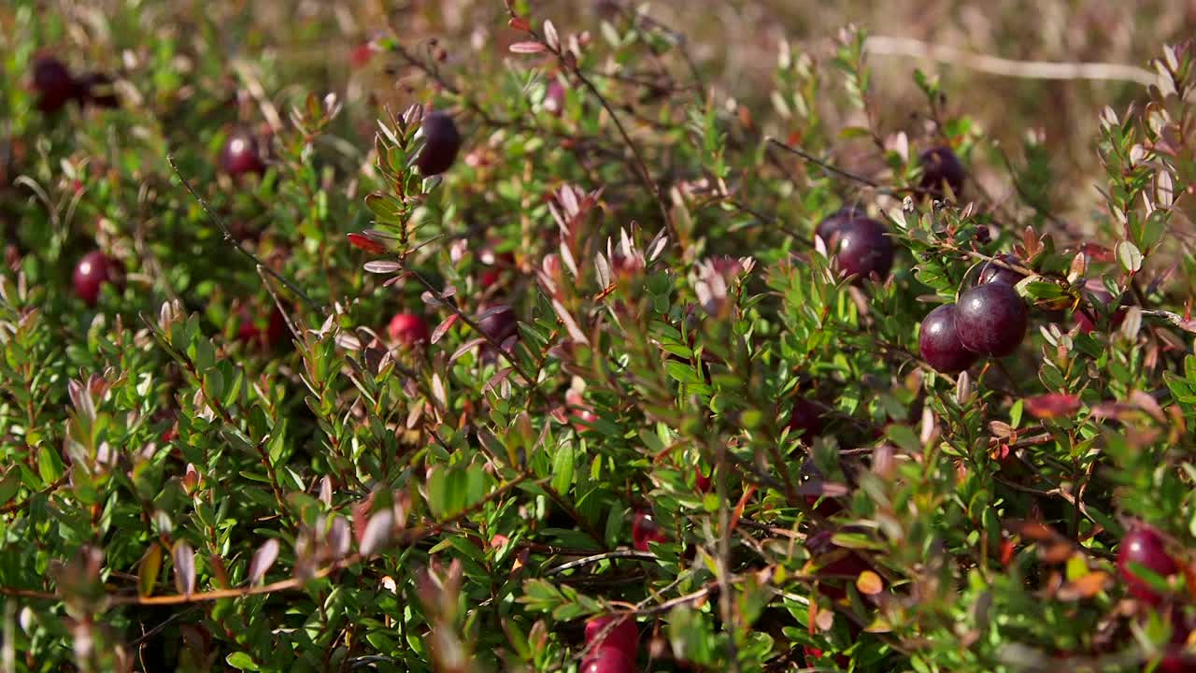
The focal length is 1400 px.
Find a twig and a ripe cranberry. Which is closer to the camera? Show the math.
Twig: pixel (1007, 64), depth ≈ 57.4 cm
Ripe cranberry: pixel (1145, 557), depth ≈ 27.7 cm
Depths: 27.7 < 57.4
Closer: ripe cranberry
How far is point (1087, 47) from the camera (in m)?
0.66
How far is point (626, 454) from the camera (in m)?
0.34
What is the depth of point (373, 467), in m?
0.33
